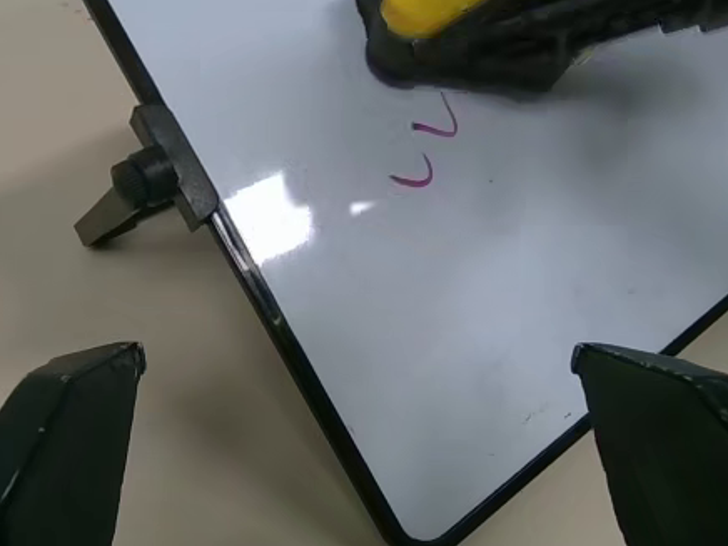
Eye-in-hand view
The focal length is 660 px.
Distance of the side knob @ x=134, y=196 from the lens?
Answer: 15.3 cm.
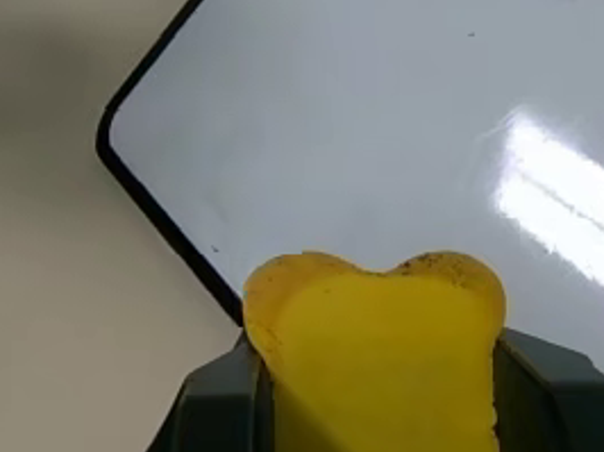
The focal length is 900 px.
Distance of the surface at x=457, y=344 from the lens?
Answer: 9.8 cm.
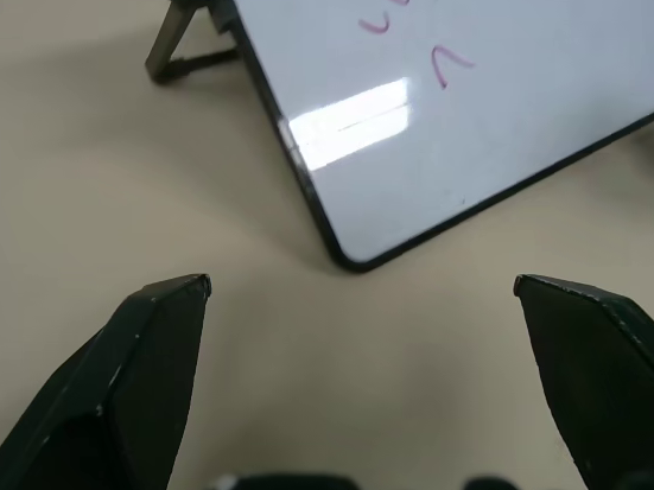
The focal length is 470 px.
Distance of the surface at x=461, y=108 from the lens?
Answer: 21.2 cm.
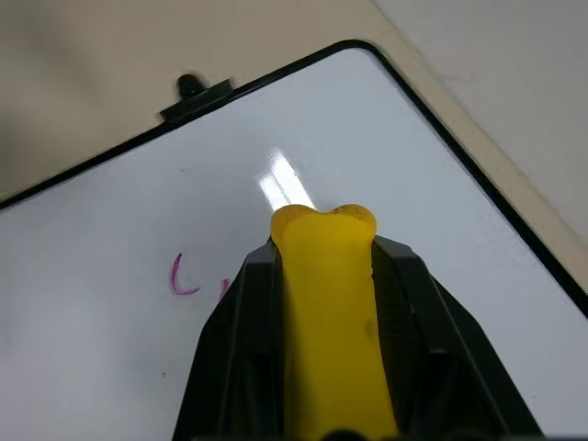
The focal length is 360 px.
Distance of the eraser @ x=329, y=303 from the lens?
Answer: 8.8 cm.
